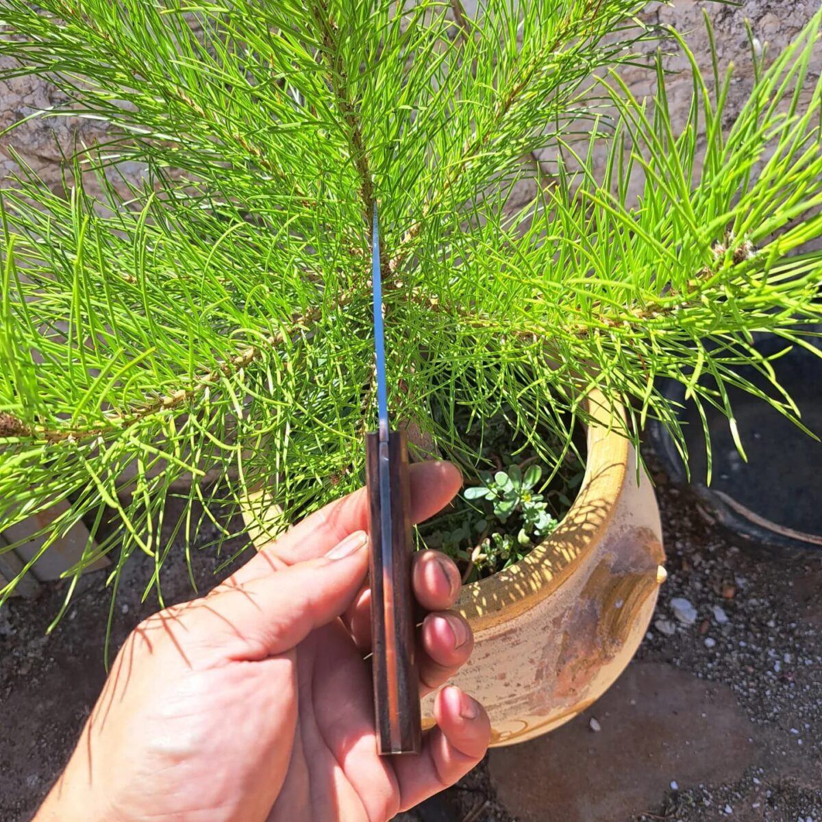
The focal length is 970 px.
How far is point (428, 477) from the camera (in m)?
0.499
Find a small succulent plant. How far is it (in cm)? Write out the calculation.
Pixel: (498, 520)
Endpoints: (457, 558), (541, 476)
Span in the image = sqrt((541 - 457)**2 + (558 - 476)**2) = 117 px
True span ~ 7.7 cm
Depth = focal length * true span / span in the image = 970 * 7.7 / 117 = 63.8 cm
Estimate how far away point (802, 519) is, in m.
0.838
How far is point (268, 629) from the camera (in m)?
0.516
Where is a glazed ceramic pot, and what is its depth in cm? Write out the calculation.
Pixel: (563, 600)
Endpoints: (494, 741), (636, 459)
Span in the image = sqrt((636 - 494)**2 + (741 - 459)**2) = 316 px
True span ~ 19.5 cm
Depth = focal length * true span / span in the image = 970 * 19.5 / 316 = 59.9 cm
